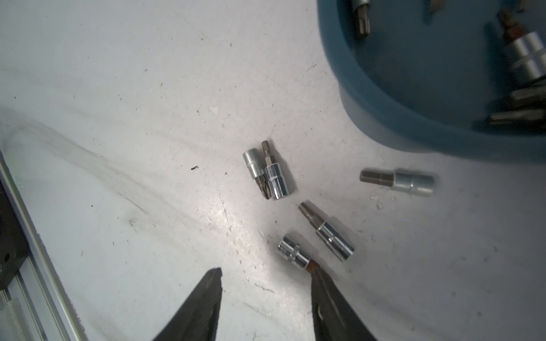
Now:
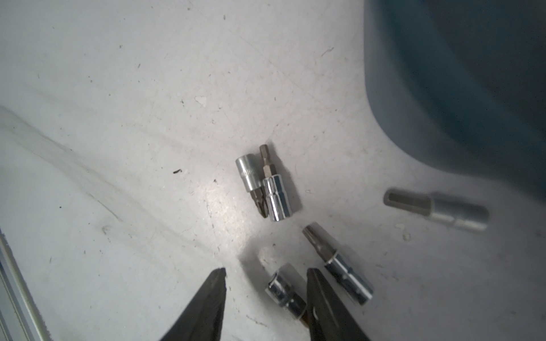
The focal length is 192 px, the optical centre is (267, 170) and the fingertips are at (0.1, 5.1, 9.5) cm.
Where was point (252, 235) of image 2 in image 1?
[258, 215]
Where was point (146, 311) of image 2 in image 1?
[169, 289]
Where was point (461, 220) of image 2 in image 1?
[415, 187]
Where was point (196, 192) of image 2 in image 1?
[210, 184]
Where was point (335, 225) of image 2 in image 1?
[324, 201]
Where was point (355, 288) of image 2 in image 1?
[340, 247]
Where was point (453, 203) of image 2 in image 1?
[409, 175]
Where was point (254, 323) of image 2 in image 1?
[262, 289]
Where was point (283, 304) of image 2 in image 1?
[291, 258]
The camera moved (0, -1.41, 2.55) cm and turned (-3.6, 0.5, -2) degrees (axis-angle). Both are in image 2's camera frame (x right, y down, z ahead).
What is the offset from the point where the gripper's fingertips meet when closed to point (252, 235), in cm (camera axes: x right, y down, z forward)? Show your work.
In image 1: (258, 215)
Lens distortion: small
With the camera's turn undone = (258, 215) rotated by (3.6, -0.5, 2) degrees = (255, 202)
Parallax in y = 202 - 235 = -33 px
Pixels from centre = 202 - 170 = 32 px
Depth = (focal length * move down - pixels from centre * move ahead) / parallax = (192 * (-1.41) - 32 * 2.55) / (-33) = (-270.72 - 81.6) / (-33) = -352.32 / (-33) = 10.7 cm
Right of the camera ≈ -0.8 cm
Down from the camera ≈ 3.4 cm
From the fingertips = (right, down, depth) - fingertips = (-0.8, 3.4, 10.7) - (0.1, 5.1, 9.5) = (-0.9, -1.7, 1.2) cm
If I closed now, would that point be between the fingertips? no
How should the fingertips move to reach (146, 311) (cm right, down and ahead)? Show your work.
In image 1: (169, 289)
Lens distortion: small
With the camera's turn undone = (169, 289) rotated by (3.6, -0.5, 2) degrees = (167, 270)
Parallax in y = 270 - 311 = -41 px
Pixels from centre = 270 - 170 = 100 px
Depth = (focal length * move down - pixels from centre * move ahead) / parallax = (192 * (-1.41) - 100 * 2.55) / (-41) = (-270.72 - 255) / (-41) = -525.72 / (-41) = 12.8 cm
Right of the camera ≈ -8.1 cm
Down from the camera ≈ 8.8 cm
From the fingertips = (right, down, depth) - fingertips = (-8.1, 8.8, 12.8) - (0.1, 5.1, 9.5) = (-8.2, 3.7, 3.3) cm
If I closed now, would that point be between the fingertips? no
